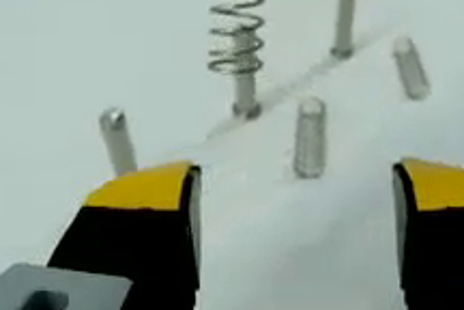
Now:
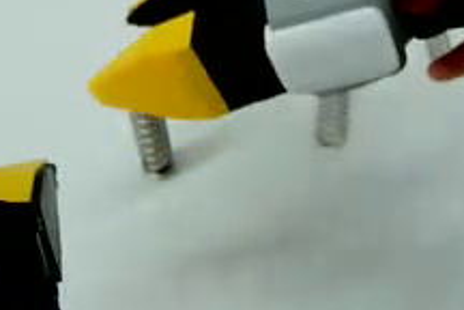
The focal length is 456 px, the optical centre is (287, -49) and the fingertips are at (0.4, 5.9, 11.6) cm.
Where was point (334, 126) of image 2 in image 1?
[310, 154]
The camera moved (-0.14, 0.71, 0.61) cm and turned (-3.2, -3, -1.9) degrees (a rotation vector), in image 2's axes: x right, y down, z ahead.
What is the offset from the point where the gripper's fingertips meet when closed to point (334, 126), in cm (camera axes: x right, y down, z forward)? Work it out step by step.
Match in image 1: (310, 154)
Lens distortion: too large to triangulate
Depth ≈ 21.7 cm
Right of the camera ≈ 2.4 cm
Down from the camera ≈ 8.8 cm
From the fingertips = (right, down, depth) − fingertips = (2.4, 8.8, 21.7) − (0.4, 5.9, 11.6) = (2.0, 2.9, 10.1) cm
If I closed now, would that point be between the fingertips? no
